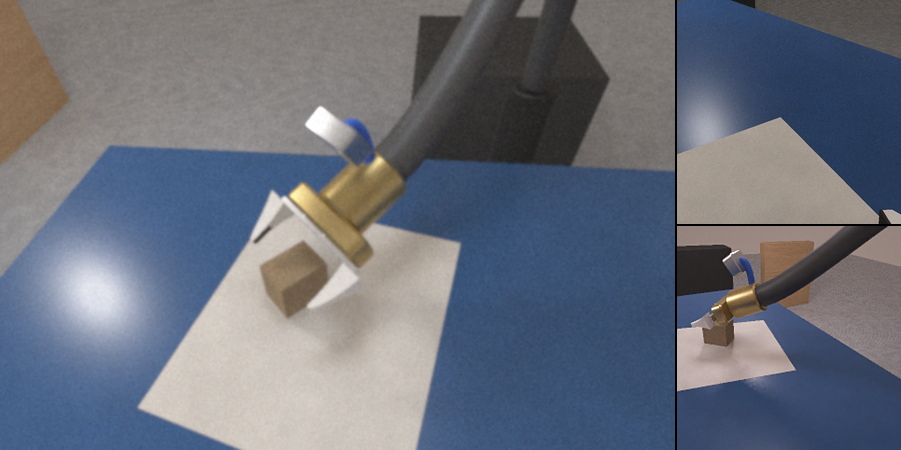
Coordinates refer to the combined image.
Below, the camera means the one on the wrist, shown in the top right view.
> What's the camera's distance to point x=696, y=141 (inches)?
11.0 inches
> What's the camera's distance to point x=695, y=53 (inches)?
17.5 inches
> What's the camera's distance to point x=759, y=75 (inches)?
15.5 inches
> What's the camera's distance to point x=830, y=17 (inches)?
109.3 inches
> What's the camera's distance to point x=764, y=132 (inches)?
11.5 inches
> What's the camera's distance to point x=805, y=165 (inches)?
10.1 inches
